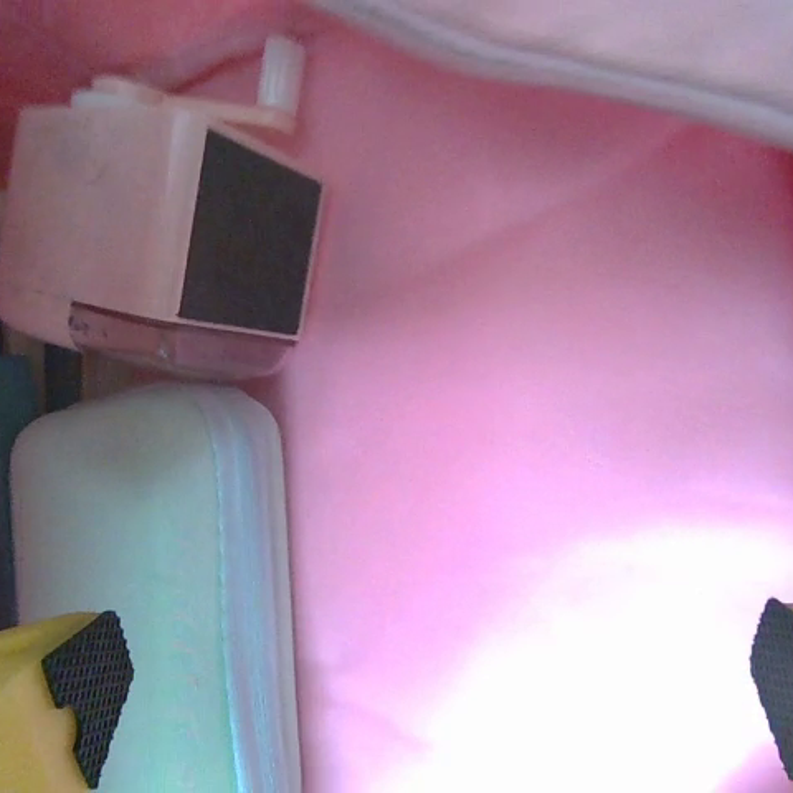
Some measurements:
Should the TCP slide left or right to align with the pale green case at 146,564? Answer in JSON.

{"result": "left"}

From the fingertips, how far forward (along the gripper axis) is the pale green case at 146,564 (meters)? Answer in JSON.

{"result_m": 0.063}

